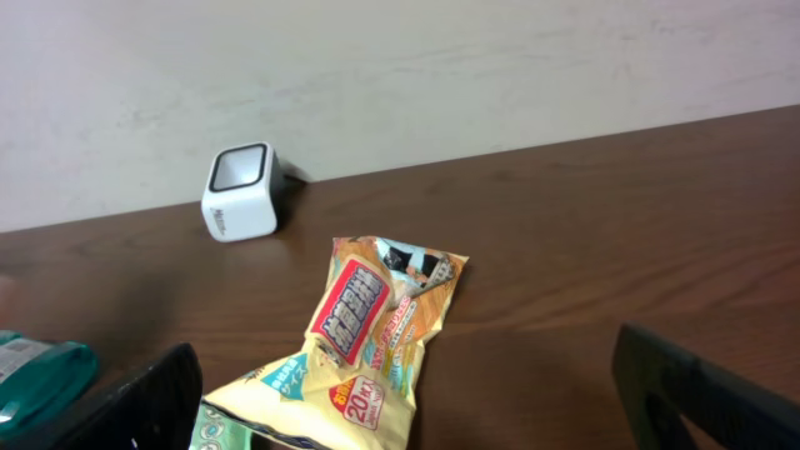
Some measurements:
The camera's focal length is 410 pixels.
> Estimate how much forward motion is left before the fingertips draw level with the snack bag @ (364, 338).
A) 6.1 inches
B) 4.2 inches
A)
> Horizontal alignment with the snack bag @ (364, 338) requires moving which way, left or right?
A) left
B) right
A)
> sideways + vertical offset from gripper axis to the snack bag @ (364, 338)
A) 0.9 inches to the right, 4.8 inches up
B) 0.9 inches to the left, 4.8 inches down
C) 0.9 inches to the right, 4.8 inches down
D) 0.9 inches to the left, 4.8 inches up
B)
